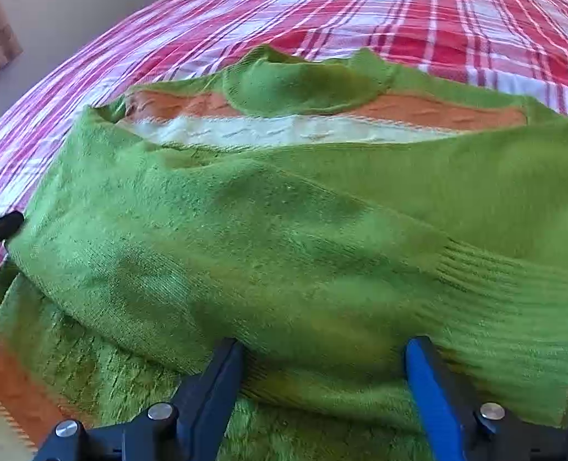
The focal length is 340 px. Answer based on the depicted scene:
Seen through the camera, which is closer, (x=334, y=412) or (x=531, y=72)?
(x=334, y=412)

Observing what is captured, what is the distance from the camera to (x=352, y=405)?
0.306ft

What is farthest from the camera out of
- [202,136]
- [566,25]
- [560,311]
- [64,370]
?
[566,25]

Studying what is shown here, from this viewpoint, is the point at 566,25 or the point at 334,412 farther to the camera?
the point at 566,25

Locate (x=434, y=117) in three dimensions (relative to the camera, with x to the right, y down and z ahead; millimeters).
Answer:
(91, -72, 187)

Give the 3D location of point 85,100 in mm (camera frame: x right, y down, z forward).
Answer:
(-275, -179, 380)

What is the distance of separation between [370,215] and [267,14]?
0.455 m

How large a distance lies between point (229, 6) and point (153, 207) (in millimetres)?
571

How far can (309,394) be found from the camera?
0.099m

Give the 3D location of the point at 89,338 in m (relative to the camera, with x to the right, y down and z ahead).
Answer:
(-0.094, 0.048, 0.136)

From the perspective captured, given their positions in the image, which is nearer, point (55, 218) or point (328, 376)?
point (328, 376)

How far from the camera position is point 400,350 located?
3.99 inches

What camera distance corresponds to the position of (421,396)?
0.270 ft

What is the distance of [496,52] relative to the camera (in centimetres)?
25.1

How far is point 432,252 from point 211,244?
87mm

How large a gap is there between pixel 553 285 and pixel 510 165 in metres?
0.074

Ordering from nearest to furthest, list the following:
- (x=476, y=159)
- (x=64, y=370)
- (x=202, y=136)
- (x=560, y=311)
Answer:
(x=560, y=311), (x=64, y=370), (x=476, y=159), (x=202, y=136)

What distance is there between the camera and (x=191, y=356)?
11.5cm

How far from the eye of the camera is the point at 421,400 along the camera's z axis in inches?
3.22

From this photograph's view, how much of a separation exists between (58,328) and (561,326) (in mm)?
221

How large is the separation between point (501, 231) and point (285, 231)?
0.293 feet

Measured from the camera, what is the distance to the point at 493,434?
5.4 centimetres

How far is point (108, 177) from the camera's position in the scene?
0.651 feet
